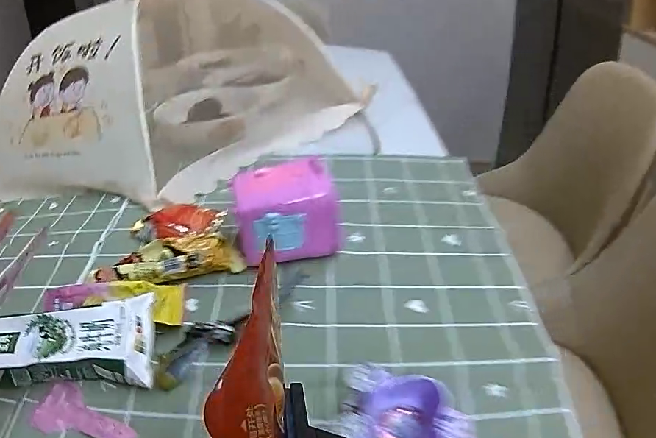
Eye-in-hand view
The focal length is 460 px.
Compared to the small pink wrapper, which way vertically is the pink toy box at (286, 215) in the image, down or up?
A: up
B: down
A
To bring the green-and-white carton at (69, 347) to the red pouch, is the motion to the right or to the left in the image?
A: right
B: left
A
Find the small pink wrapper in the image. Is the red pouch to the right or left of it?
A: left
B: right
B
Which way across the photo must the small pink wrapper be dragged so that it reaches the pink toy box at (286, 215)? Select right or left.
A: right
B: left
A
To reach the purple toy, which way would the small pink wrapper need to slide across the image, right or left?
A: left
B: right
B
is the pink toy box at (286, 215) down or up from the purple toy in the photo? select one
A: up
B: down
A
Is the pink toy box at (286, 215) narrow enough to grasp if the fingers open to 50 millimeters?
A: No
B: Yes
A
